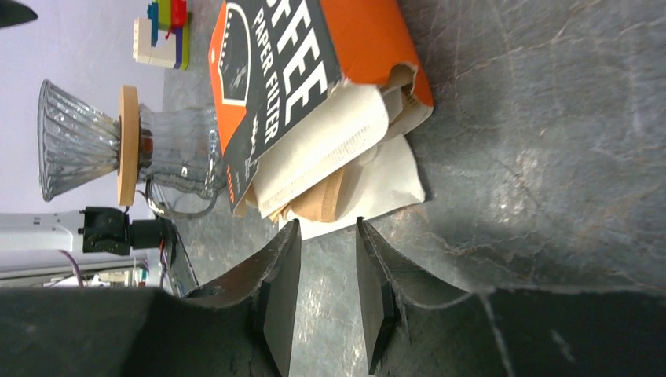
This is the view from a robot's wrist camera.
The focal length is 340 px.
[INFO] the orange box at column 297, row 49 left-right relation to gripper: left
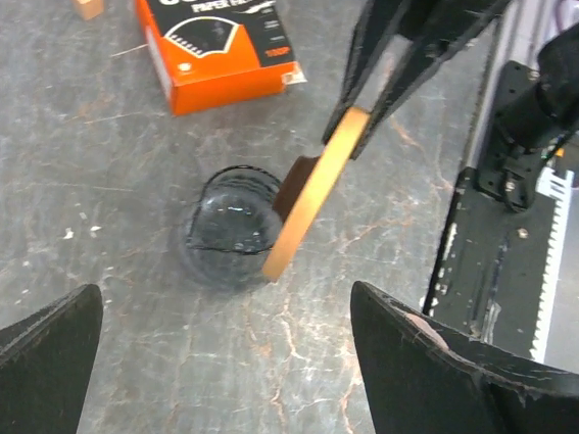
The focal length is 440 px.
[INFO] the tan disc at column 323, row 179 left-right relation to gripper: right
